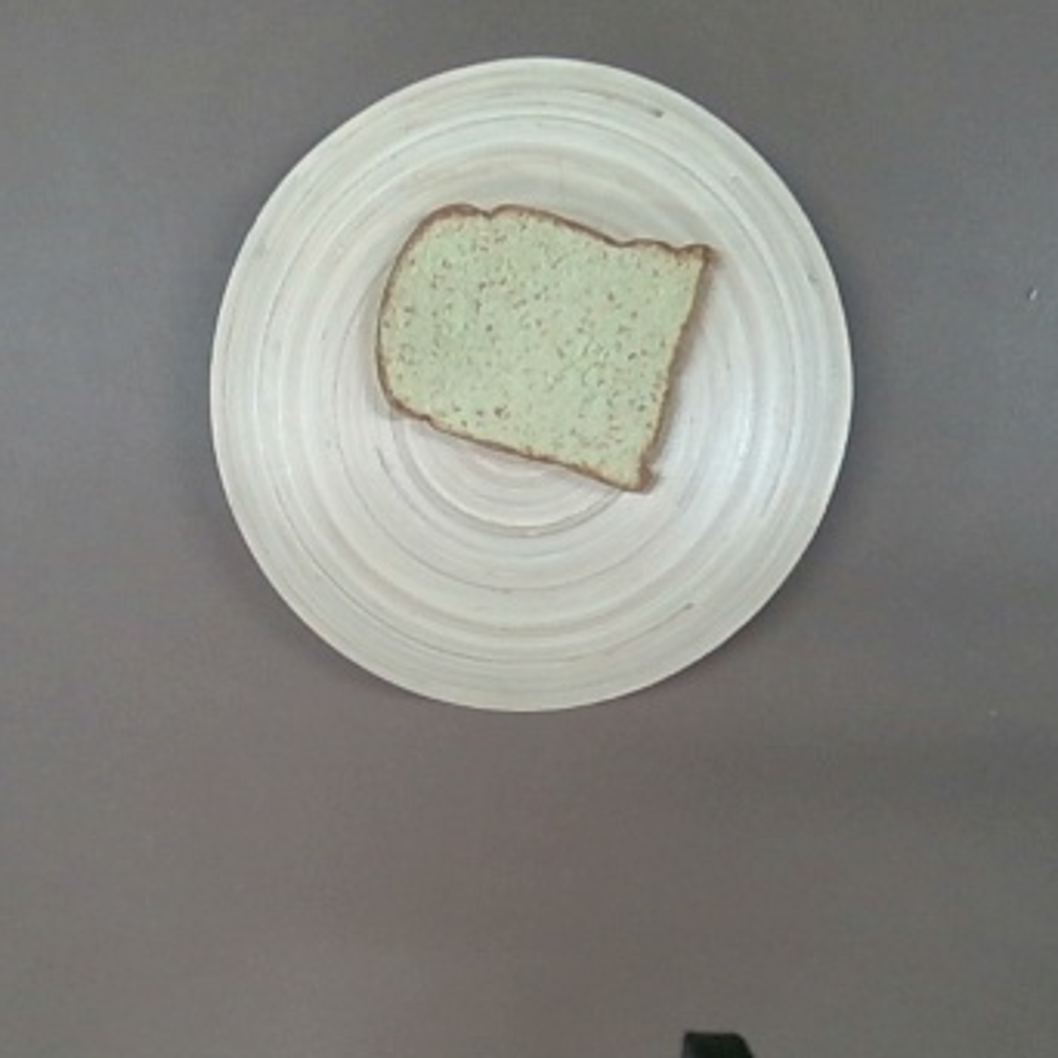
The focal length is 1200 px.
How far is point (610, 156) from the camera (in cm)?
54.6
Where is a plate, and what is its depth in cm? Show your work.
Position in the image: (487, 576)
Edges: (530, 60), (530, 709)
Size in pixels = 709 - 60 = 649 px
Actual size ~ 30.2 cm
Depth = focal length * actual size / size in pixels = 1200 * 30.2 / 649 = 55.8 cm
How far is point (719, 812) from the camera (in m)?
0.630
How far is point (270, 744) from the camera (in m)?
0.648
